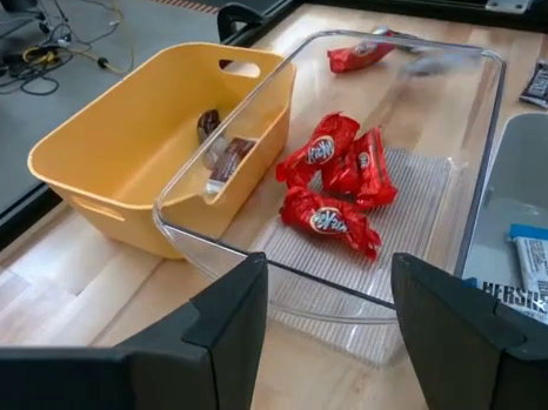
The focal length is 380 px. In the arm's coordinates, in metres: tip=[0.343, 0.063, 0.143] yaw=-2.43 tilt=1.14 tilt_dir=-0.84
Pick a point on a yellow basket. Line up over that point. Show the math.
Yellow basket: pixel (124, 163)
Going straight down, the gripper lands: below the picture
Error right in the picture ≈ -0.175 m
Error up in the picture ≈ 0.210 m
Picture right, in the arm's axes = (cos(yaw), sin(yaw)) = (cos(-2.43), sin(-2.43)) = (-0.757, -0.653)
Picture up, in the arm's axes = (-sin(yaw), cos(yaw)) = (0.653, -0.757)
Move = error right × picture right + error up × picture up = -0.175 × (-0.757, -0.653) + 0.210 × (0.653, -0.757) = (0.270, -0.045) m
New position = tip + move = (0.343, 0.063) + (0.270, -0.045) = (0.613, 0.018) m
Distance to move = √(0.270² + (-0.045)²) = 0.274 m
Lined up before the move (within 0.02 m)? 0.274 ≥ 0.02, so no
